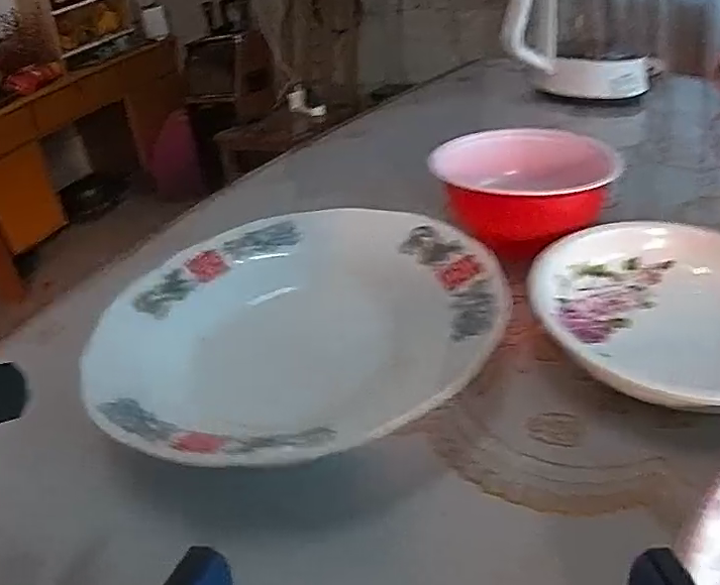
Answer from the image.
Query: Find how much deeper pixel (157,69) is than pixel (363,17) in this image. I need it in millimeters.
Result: About 547 mm.
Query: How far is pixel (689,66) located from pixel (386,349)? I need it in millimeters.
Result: About 1771 mm.
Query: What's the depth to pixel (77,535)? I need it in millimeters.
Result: About 232 mm.
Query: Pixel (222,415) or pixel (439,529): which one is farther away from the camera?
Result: Pixel (222,415).
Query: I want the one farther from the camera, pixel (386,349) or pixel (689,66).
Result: Pixel (689,66).
